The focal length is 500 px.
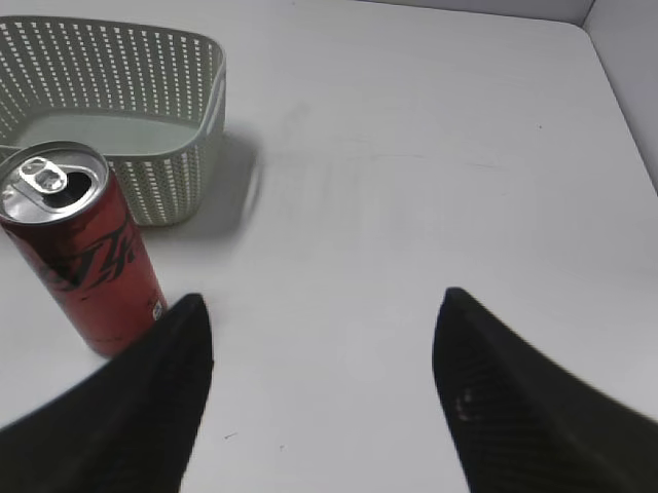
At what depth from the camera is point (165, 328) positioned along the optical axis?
98mm

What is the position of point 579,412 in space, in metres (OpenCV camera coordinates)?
(0.035, 0.026, 0.072)

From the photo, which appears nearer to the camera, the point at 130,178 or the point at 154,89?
the point at 130,178

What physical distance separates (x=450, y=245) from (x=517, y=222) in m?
0.06

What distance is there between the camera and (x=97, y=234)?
24.4cm

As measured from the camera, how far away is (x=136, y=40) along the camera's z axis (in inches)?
16.22

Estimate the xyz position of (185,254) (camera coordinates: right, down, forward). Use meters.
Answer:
(-0.109, 0.020, 0.376)

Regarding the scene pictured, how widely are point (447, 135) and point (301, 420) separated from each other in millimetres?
296

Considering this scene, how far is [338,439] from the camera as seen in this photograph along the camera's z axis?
28.9 cm

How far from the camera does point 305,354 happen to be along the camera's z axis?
323 millimetres

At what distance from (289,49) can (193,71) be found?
0.588 feet

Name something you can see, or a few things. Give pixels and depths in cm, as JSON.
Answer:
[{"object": "cola", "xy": [87, 258], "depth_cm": 24.9}]

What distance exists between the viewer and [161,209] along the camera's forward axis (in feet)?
1.17

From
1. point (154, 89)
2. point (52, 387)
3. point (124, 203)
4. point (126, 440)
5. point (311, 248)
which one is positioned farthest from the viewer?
point (154, 89)

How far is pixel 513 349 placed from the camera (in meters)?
0.09

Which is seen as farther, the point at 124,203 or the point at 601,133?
the point at 601,133

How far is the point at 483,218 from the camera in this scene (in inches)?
15.90
